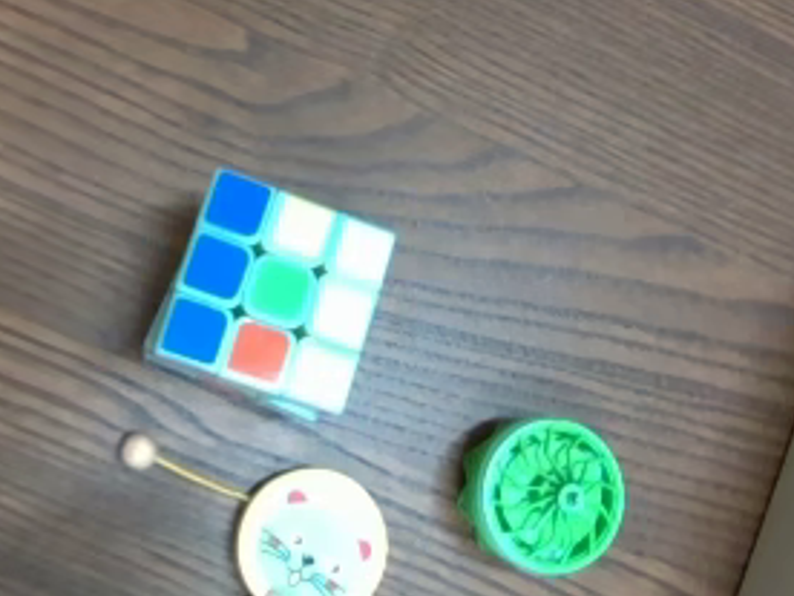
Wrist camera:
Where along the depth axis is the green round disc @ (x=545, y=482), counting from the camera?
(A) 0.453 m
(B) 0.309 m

B

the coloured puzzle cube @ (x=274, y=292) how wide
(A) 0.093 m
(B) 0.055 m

B

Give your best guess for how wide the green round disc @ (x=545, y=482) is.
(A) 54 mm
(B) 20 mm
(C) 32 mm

A

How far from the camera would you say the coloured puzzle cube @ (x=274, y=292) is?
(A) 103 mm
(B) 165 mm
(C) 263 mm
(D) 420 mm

C

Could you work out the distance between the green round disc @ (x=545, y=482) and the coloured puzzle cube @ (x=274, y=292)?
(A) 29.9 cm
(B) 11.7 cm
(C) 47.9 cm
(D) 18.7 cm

B

